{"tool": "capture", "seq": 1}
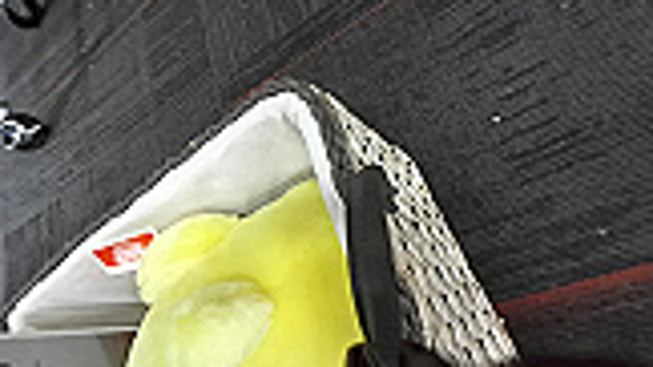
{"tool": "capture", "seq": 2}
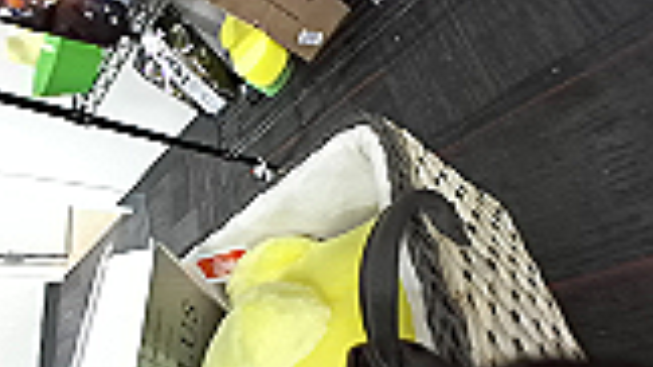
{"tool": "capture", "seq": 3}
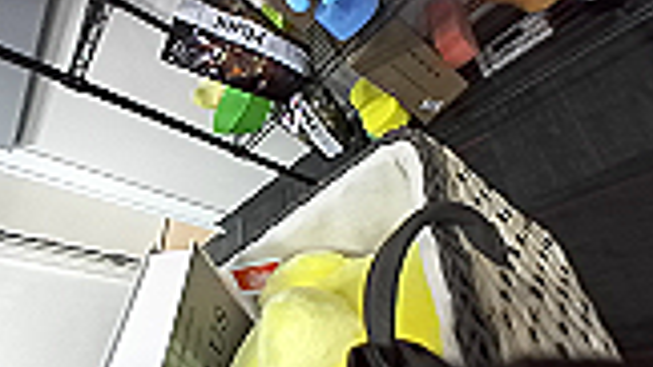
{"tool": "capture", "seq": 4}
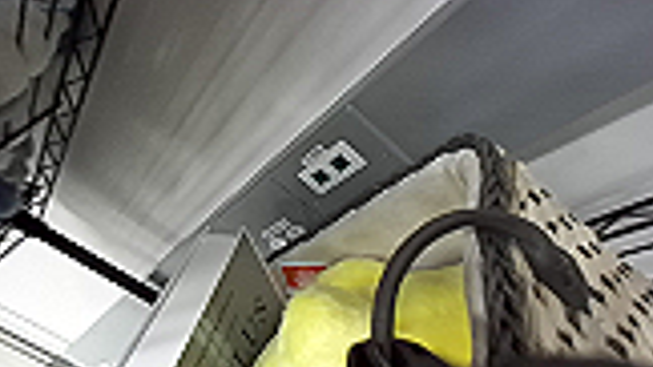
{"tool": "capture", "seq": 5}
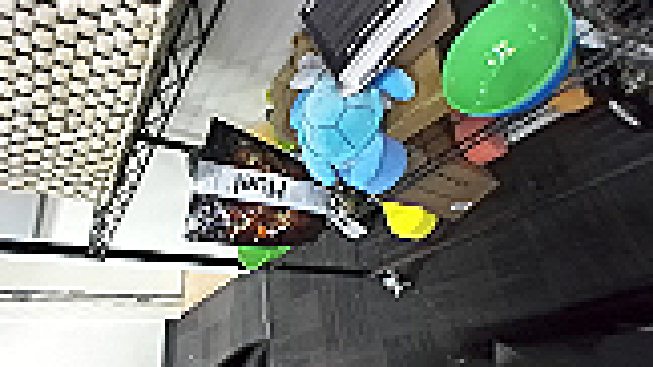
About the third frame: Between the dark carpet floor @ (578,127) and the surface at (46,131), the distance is 1181 millimetres.
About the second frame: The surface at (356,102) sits 989 millimetres from the camera.
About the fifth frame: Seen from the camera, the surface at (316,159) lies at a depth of 609 millimetres.
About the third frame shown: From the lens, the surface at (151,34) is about 650 millimetres away.
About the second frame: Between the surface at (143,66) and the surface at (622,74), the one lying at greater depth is the surface at (143,66).
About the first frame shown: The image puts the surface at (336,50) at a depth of 405 millimetres.
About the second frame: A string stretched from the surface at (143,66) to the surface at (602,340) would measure 1198 millimetres.
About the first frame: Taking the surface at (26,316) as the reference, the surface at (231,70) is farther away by 184 millimetres.
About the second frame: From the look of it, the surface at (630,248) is 552 millimetres from the camera.
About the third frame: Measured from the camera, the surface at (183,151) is 942 millimetres away.
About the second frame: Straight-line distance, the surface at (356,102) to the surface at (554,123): 488 millimetres.
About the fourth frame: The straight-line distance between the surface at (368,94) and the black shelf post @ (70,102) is 325 millimetres.
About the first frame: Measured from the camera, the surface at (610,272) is 253 millimetres away.
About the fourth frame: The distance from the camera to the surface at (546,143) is 320 millimetres.
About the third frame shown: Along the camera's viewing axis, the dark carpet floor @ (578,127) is 717 millimetres out.
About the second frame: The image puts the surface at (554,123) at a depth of 652 millimetres.
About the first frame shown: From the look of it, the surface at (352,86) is 386 millimetres from the camera.
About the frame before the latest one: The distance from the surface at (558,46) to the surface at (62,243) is 698 millimetres.
